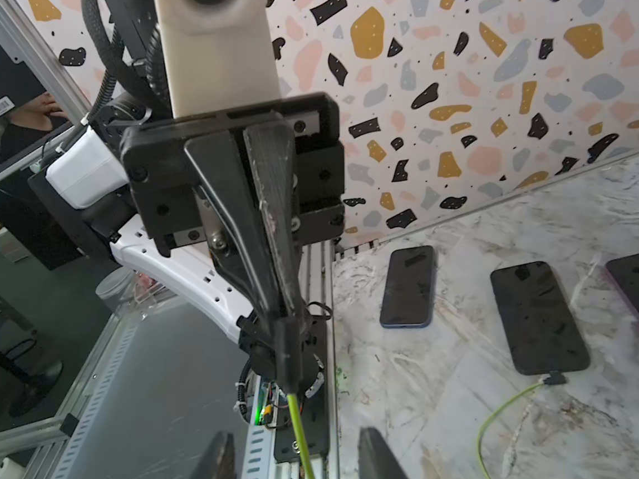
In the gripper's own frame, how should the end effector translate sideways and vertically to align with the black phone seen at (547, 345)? right by 27.5 cm / down by 19.9 cm
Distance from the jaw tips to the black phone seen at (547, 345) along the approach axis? 26.0 cm
